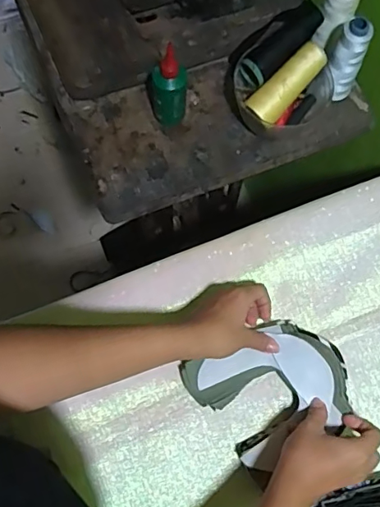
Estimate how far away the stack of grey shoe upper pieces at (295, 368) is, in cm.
54.2
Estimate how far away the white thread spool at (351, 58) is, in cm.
63.0
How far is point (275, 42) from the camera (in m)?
0.599
